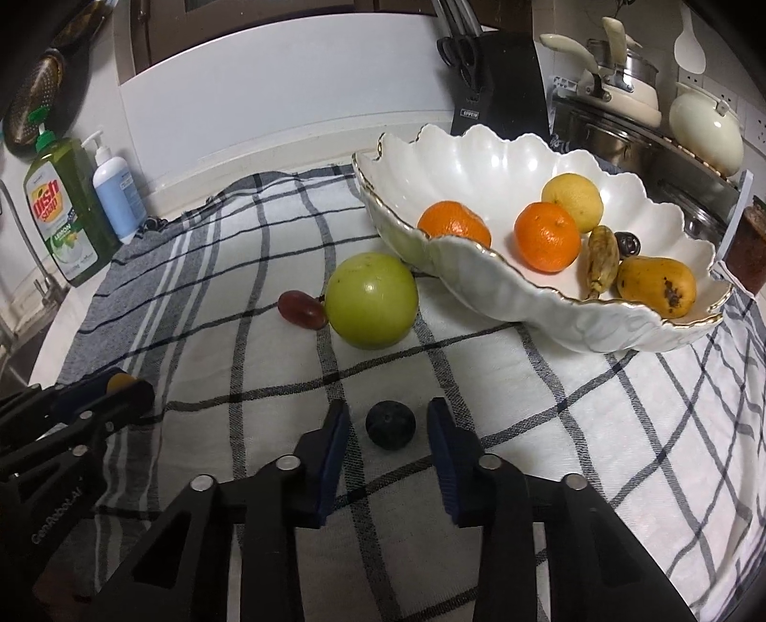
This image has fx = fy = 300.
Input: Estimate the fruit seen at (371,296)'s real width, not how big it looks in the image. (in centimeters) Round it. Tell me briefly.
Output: Just about 5cm.
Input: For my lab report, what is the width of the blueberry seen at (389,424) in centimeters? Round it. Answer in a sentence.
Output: It's about 2cm across.
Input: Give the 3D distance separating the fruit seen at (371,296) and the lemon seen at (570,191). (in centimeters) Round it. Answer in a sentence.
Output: They're about 19cm apart.
